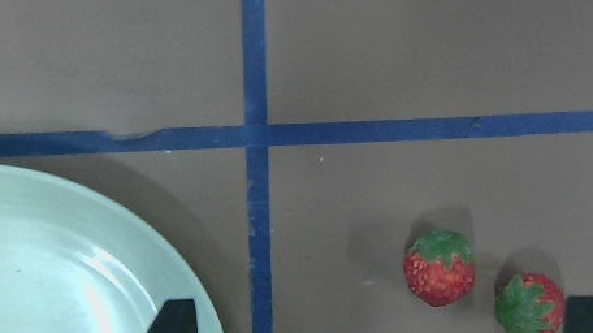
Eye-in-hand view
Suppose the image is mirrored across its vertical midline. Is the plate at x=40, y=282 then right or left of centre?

right

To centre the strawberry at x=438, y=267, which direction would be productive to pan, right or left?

right

